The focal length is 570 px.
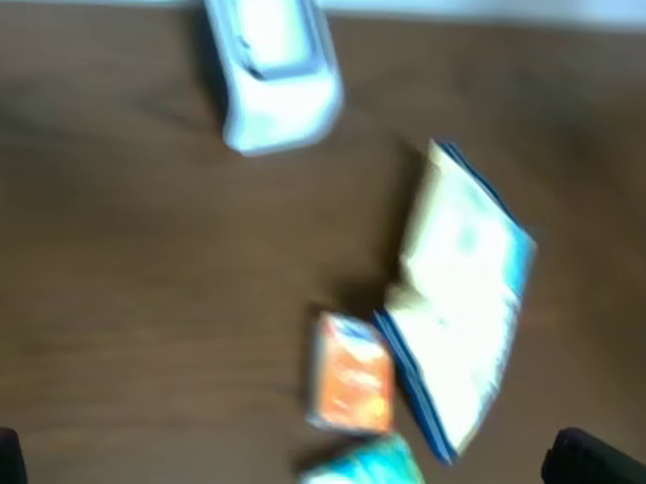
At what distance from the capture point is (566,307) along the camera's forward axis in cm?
53.6

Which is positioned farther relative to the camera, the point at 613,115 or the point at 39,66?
the point at 613,115

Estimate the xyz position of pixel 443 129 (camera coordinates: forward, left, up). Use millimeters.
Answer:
(562, -116, 109)

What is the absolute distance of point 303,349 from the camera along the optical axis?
1.349ft

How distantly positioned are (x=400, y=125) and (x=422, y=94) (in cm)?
5.3

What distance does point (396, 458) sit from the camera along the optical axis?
1.232 ft

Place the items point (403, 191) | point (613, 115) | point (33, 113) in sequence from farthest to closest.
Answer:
point (613, 115) → point (403, 191) → point (33, 113)

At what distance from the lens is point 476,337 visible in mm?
440

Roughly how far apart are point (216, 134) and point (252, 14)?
0.095m

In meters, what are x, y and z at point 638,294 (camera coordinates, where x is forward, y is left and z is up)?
(0.584, -0.314, -0.053)

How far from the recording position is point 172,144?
1.419 ft

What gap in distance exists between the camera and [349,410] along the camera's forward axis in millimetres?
375

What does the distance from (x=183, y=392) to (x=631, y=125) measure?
611 mm

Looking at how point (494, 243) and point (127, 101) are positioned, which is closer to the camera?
point (127, 101)

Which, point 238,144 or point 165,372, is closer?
point 165,372

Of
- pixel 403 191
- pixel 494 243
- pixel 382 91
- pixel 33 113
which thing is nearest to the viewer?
pixel 33 113

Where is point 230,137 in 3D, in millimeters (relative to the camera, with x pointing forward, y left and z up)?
(446, 74, 82)

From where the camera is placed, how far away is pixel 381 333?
40.0 cm

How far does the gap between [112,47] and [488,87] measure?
38.3 centimetres

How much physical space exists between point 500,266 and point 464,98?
0.680 feet

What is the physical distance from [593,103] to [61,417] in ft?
2.129

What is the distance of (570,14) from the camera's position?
0.705 metres

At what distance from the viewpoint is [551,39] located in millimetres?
701
